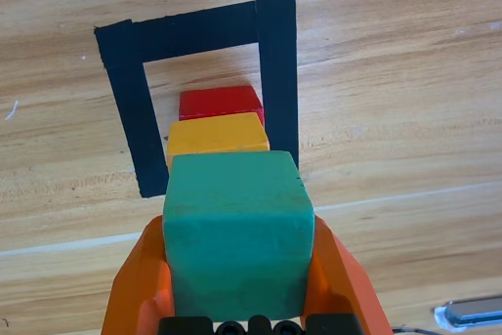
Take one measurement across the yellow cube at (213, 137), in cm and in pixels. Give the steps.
True size ≈ 4.0 cm
Opposite edges: (167, 146), (262, 128)
Size in the image = √((262 − 167)² + (146 − 128)²) = 97 px
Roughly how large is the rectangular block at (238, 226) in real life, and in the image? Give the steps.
True size ≈ 5.3 cm
Opposite edges: (236, 152), (242, 319)
Size in the image = √((242 − 236)² + (319 − 152)²) = 167 px
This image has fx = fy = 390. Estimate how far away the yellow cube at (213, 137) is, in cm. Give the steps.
Depth = focal length × true size ÷ size in the image = 390 × 4.0 ÷ 97 = 16.1 cm
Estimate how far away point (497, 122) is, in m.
0.230
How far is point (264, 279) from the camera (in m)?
0.113
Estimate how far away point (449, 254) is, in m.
0.287
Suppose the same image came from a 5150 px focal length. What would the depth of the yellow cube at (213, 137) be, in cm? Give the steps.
Depth = focal length × true size ÷ size in the image = 5150 × 4.0 ÷ 97 = 212.4 cm
